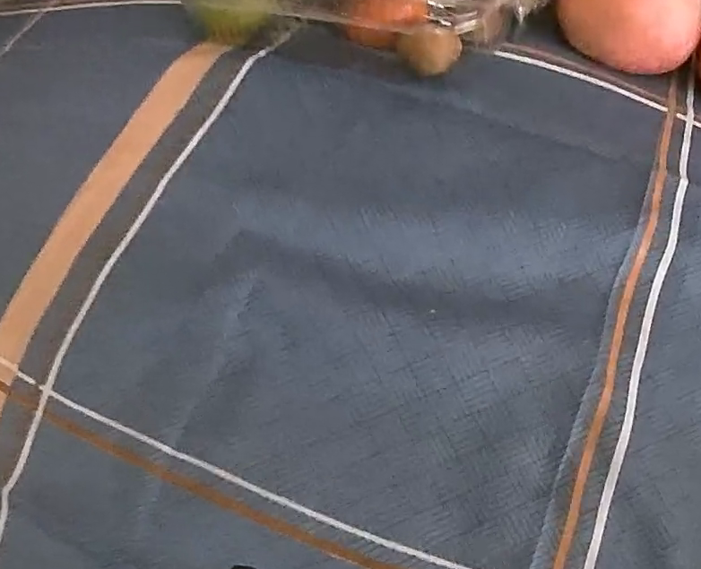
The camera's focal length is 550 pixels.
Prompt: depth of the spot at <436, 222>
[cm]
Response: ~19.9 centimeters

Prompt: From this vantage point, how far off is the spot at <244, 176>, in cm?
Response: ~22.0 centimeters

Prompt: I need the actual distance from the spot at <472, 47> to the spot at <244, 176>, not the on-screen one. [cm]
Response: ~12.4 centimeters

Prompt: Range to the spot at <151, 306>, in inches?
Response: ~7.7 inches

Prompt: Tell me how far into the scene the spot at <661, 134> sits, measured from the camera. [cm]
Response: ~21.4 centimeters

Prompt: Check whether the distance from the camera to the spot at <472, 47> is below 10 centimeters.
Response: no

